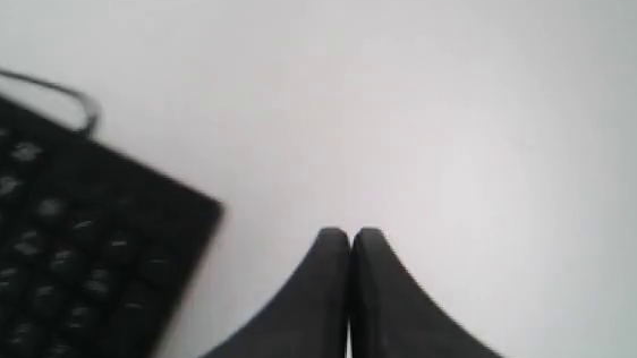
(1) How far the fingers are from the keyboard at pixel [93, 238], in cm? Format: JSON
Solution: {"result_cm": 19.0}
